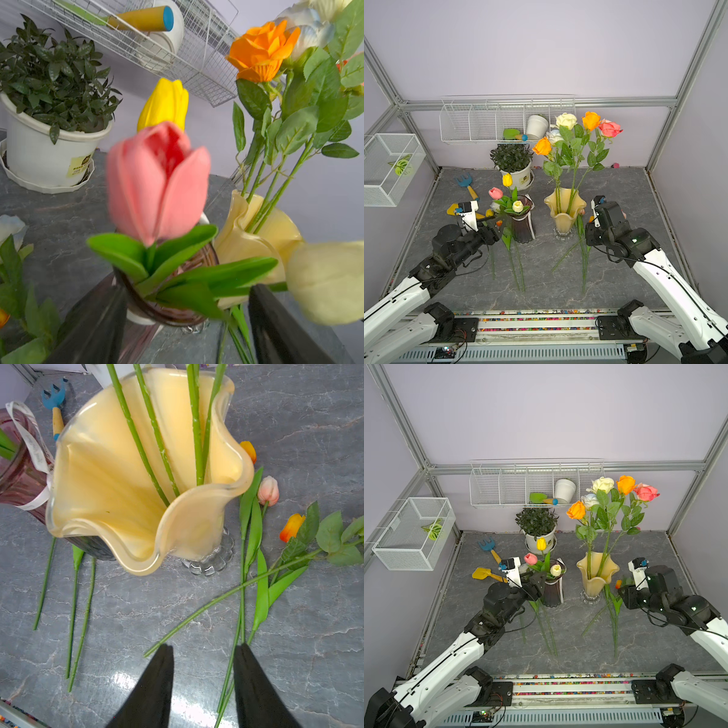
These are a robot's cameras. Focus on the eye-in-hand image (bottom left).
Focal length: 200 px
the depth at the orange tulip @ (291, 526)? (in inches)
That's 10.8in.

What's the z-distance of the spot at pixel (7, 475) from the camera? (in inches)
Around 7.5in.

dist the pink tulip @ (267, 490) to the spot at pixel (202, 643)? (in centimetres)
They're about 23.8cm apart.

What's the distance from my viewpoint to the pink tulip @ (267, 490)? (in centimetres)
30.3cm.

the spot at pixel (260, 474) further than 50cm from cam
No

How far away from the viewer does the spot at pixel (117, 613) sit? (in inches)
Depth: 14.1in.

